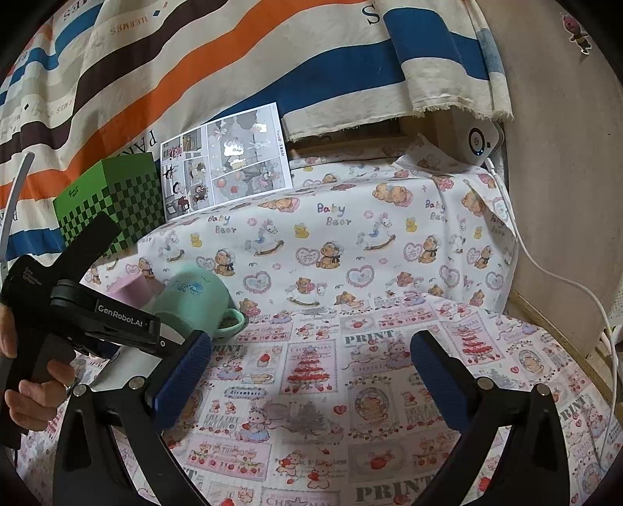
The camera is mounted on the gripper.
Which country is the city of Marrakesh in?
Marrakesh is in Morocco.

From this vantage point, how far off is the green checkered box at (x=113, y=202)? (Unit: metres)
0.231 m

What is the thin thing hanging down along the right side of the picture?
A white cable.

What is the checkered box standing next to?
The checkered box is next to a white card with comic-style pictures on it.

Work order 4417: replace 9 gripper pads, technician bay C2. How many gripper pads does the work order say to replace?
The work order says to replace 9 gripper pads.

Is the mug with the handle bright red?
No, it's pale green.

